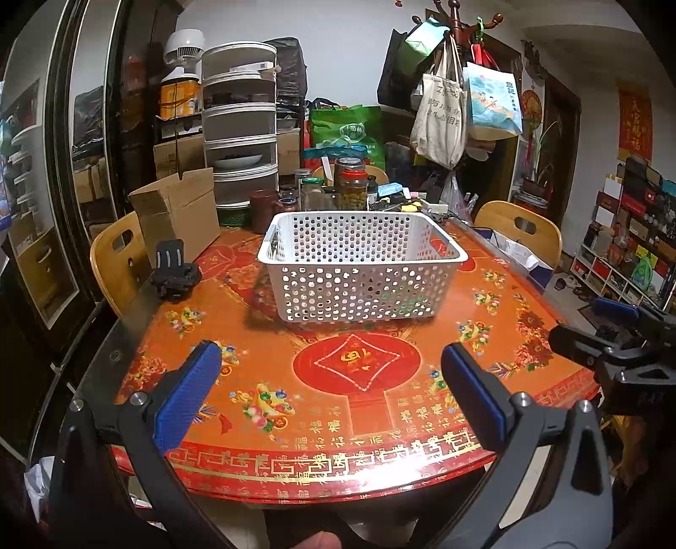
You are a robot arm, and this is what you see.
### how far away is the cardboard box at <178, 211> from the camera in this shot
about 48.0 cm

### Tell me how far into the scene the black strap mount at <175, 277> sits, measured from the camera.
about 42.9 cm

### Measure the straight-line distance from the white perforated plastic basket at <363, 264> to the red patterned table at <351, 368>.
about 14.1 cm

